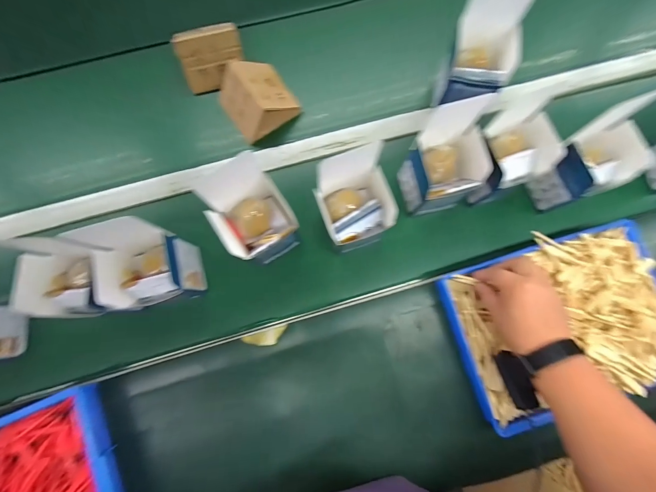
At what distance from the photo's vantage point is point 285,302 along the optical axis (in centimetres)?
59.7

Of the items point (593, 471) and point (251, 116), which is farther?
point (251, 116)

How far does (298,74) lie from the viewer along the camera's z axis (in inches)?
24.33

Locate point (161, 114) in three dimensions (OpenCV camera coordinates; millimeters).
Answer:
(-801, -634, 1462)

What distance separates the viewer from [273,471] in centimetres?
45.8

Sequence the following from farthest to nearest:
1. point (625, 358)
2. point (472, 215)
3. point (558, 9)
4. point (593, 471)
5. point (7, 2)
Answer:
point (558, 9), point (7, 2), point (472, 215), point (625, 358), point (593, 471)

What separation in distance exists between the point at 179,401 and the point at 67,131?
1.483 m

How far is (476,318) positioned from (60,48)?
132.4 cm

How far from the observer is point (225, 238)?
38.9 centimetres

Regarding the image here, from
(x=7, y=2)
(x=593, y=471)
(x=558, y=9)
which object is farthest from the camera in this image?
(x=558, y=9)

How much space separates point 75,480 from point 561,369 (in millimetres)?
644

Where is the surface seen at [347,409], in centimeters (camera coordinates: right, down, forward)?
(3.1, 26.4, 48.9)

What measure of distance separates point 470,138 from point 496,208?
0.736 feet

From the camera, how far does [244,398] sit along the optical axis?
0.473 meters

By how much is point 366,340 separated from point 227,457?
0.879 feet

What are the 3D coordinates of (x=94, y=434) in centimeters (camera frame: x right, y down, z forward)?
(-31.8, 25.7, 41.5)

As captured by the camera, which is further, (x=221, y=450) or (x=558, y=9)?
(x=558, y=9)

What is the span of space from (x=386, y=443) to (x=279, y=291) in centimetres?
30.8

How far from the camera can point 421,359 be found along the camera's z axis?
486 mm

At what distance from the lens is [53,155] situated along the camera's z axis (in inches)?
53.18

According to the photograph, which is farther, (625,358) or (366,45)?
(366,45)

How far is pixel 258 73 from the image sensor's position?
1.695ft

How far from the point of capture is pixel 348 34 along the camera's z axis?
23.92 inches
